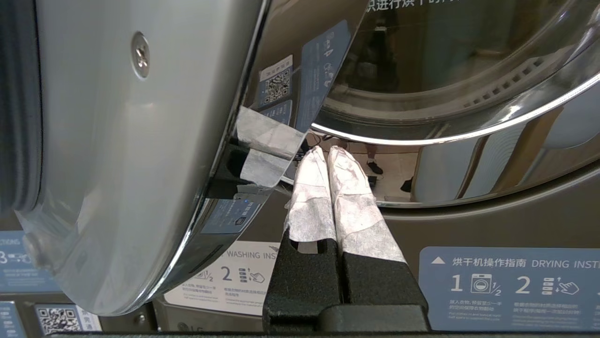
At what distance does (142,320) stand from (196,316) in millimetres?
146

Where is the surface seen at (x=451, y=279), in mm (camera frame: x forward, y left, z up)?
(315, -158, -112)

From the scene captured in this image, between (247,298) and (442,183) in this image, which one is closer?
(442,183)

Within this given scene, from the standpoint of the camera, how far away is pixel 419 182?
30.1cm

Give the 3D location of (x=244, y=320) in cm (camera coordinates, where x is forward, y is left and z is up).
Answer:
(37.1, 6.7, -18.2)

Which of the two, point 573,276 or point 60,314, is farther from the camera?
point 60,314

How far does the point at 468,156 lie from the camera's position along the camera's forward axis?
0.29 meters

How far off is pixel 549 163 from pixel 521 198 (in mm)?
41

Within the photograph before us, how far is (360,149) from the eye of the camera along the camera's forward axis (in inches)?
11.76

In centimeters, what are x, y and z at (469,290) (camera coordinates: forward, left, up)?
(31.5, -17.9, -12.5)

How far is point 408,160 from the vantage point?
0.973 feet

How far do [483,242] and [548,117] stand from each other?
13.2 centimetres

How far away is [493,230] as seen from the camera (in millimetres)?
302

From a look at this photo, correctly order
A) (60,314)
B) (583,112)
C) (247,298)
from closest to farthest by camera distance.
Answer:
(583,112) → (247,298) → (60,314)

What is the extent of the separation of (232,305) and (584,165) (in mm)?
398

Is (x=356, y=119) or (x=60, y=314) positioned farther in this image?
(x=60, y=314)

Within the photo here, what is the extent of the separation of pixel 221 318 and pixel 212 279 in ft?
0.18

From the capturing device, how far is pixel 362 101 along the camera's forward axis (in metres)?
0.30

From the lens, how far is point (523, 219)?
0.976 feet

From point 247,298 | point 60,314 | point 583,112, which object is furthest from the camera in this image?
point 60,314

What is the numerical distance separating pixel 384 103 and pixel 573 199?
204 millimetres

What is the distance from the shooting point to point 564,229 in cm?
29.6

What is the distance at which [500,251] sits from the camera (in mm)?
305
